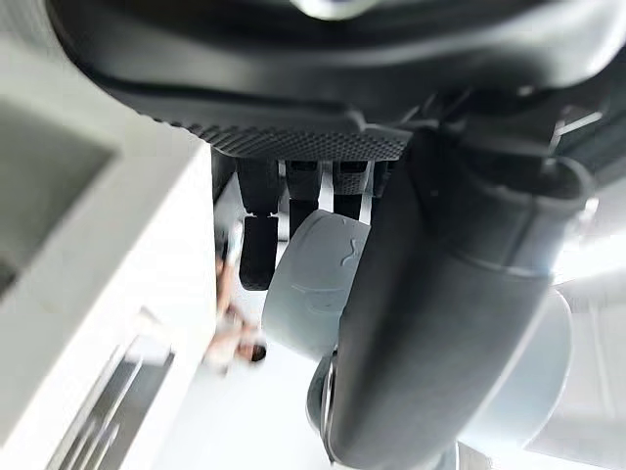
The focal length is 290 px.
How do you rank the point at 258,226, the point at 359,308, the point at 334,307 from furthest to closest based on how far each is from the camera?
the point at 258,226 > the point at 334,307 > the point at 359,308

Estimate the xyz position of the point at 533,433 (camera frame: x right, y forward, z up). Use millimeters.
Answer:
(88, 123, -78)

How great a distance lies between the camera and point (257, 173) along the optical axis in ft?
0.412

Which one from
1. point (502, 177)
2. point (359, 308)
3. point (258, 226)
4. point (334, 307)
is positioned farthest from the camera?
point (258, 226)

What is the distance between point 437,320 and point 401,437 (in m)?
0.035

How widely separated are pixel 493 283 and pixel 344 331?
3.7 centimetres

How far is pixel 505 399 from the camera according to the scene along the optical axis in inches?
4.79

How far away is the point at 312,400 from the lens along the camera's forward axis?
9.3cm

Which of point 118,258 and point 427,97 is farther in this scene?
point 118,258

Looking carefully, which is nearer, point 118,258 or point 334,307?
point 334,307

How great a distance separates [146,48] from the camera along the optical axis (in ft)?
0.140

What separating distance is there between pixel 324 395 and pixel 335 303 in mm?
39

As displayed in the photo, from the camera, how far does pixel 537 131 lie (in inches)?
1.74

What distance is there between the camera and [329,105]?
0.049m

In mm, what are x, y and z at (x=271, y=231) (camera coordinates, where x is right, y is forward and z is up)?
(-27, 141, 9)

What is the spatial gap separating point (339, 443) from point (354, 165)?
0.348ft

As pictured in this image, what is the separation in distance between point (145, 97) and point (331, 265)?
0.283 feet

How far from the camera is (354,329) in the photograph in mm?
67

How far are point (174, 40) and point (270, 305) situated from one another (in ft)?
0.332

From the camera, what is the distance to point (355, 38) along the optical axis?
38mm

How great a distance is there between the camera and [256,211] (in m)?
0.144

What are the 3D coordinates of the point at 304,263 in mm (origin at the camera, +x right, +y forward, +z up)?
(-10, 125, -6)
